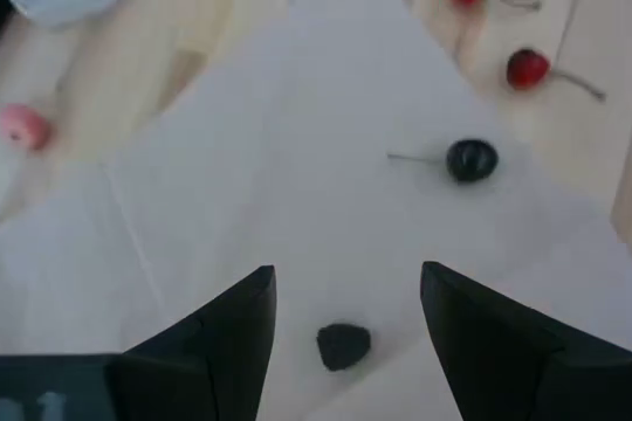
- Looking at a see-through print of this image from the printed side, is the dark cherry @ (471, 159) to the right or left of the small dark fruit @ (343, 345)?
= right
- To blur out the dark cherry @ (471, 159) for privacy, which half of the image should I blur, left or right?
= right
